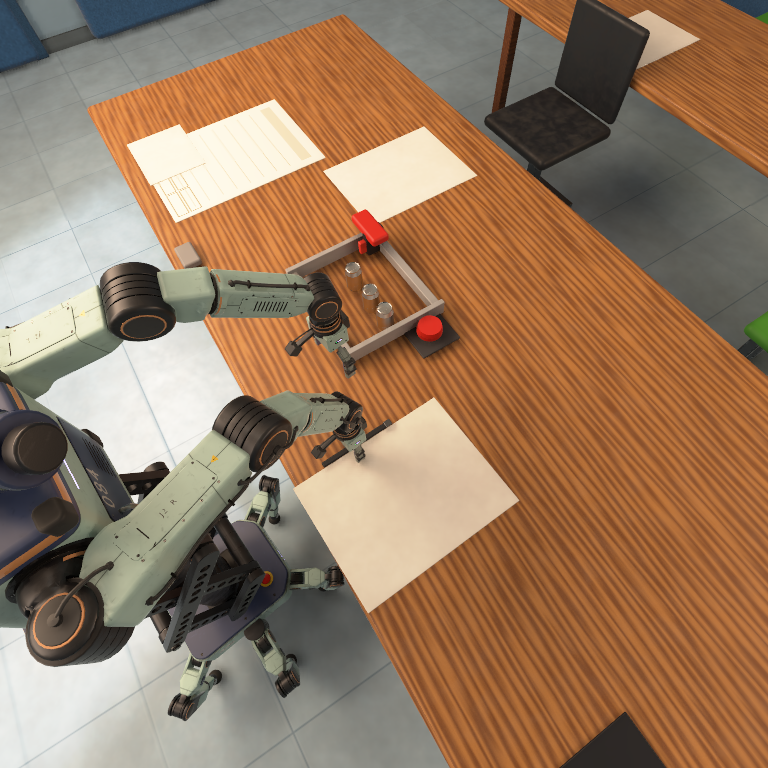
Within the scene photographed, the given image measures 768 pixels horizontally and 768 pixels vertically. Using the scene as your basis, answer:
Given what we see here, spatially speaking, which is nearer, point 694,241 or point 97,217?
point 694,241

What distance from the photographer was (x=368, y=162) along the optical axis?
181.9 cm

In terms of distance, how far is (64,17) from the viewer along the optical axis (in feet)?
11.804

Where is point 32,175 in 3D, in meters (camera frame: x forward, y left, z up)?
(3.046, 2.187, 1.297)

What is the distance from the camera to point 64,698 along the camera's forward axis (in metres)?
1.724

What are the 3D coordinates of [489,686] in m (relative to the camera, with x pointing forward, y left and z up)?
(1.034, -0.223, -0.639)

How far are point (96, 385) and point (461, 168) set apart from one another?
190.1 centimetres

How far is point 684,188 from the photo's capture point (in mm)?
2788

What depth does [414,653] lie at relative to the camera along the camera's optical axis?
3.502 ft

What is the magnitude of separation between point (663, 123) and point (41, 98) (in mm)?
4177

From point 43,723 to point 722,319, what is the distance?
3.249 m

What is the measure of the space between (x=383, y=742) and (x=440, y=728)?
0.805m

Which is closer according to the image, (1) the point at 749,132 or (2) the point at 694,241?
(1) the point at 749,132

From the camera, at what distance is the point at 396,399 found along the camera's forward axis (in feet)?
4.456

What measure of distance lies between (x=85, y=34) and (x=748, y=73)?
4.365 m

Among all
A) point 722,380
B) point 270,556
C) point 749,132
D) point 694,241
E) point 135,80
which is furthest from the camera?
point 135,80

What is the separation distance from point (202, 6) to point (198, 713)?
15.801 feet

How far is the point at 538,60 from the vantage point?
3425mm

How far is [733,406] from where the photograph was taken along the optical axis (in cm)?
131.2

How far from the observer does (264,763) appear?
5.304ft

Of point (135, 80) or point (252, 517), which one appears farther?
point (135, 80)

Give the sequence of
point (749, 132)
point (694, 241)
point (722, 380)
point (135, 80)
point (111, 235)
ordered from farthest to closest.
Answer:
point (135, 80), point (111, 235), point (694, 241), point (749, 132), point (722, 380)

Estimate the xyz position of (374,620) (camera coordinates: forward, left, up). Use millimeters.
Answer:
(1102, 21, -532)
